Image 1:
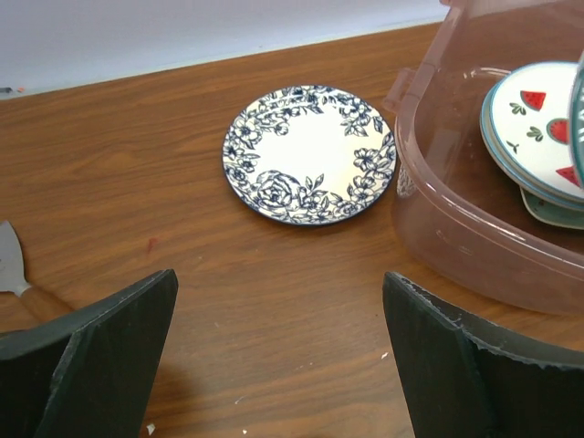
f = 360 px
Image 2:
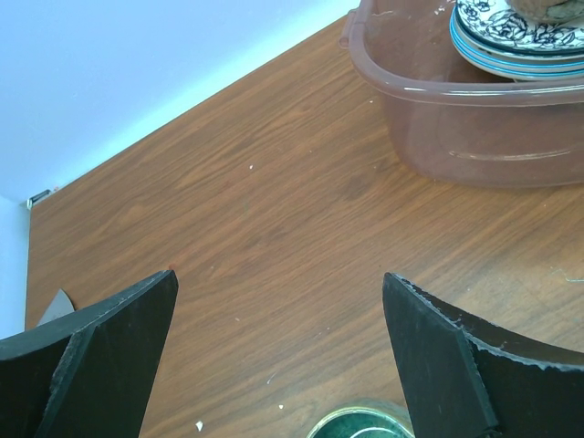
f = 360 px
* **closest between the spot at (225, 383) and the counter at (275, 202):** the spot at (225, 383)
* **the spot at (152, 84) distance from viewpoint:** 599 mm
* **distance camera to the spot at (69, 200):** 609 mm
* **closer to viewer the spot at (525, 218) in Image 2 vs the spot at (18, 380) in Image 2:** the spot at (18, 380) in Image 2
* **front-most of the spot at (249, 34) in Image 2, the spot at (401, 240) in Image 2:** the spot at (401, 240) in Image 2
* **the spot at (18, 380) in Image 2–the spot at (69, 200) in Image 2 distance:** 647 mm
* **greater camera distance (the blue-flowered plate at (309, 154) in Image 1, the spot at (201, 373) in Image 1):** the blue-flowered plate at (309, 154) in Image 1
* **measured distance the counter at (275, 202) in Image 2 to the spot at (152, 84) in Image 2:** 331 mm
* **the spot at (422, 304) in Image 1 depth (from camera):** 105 mm
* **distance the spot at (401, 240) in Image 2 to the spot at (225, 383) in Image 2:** 236 mm
